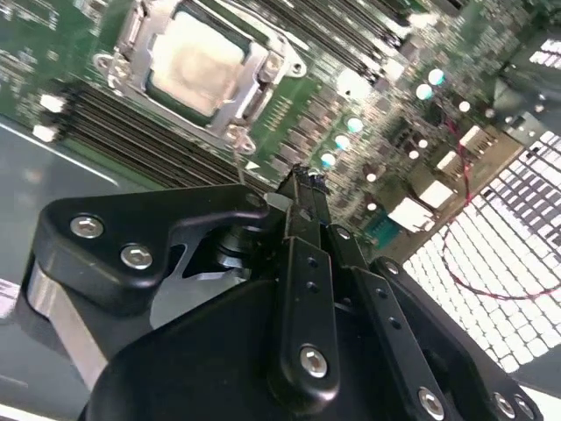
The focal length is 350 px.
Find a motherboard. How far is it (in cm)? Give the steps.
Location: (172, 92)
Edge pixels: (28, 127), (496, 127)
Apparent span = 496 − 28 = 468 px
Actual span ≈ 28.0 cm
Depth = focal length × actual span ÷ apparent span = 350 × 28.0 ÷ 468 = 20.9 cm
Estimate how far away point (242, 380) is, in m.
0.060
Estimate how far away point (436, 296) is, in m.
0.183
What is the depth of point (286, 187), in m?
0.151
